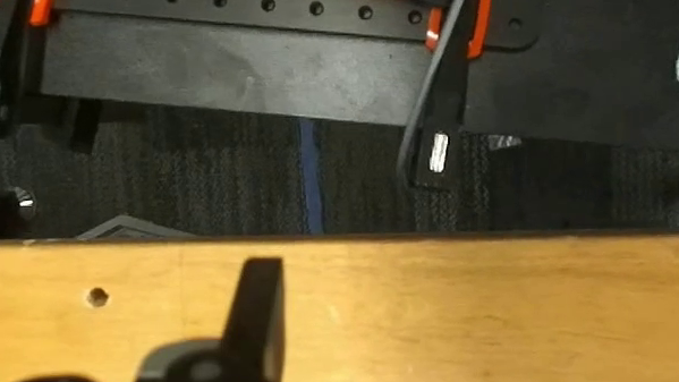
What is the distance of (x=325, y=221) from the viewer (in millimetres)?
1293

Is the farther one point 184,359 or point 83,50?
point 83,50

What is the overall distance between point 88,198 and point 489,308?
1081 millimetres

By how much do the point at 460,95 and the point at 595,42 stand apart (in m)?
0.079

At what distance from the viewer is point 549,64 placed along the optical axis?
16.98 inches

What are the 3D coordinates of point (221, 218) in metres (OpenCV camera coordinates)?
(-0.185, 0.042, 1.312)

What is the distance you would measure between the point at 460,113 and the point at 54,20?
226 millimetres

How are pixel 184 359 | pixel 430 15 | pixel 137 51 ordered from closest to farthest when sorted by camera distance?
pixel 184 359, pixel 430 15, pixel 137 51

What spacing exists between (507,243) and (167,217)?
1027 millimetres

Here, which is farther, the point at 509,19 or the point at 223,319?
the point at 509,19

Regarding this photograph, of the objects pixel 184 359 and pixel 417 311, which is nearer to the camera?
pixel 184 359

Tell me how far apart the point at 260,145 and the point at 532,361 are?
3.163 feet

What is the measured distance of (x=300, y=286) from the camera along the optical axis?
14.62 inches

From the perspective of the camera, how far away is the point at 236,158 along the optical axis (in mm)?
1299

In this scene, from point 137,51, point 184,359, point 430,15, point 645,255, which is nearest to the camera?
point 184,359

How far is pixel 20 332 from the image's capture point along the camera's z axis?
0.389 meters

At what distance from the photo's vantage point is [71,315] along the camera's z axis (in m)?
0.386

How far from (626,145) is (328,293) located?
180 mm

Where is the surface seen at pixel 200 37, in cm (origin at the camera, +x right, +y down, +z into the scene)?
(-7.5, -8.2, 44.7)

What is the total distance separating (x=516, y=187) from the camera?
1.253m

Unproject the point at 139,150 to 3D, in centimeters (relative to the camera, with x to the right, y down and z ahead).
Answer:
(-31.5, -6.5, 131.7)

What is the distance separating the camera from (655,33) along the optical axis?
16.63 inches

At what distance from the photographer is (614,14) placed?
424 millimetres
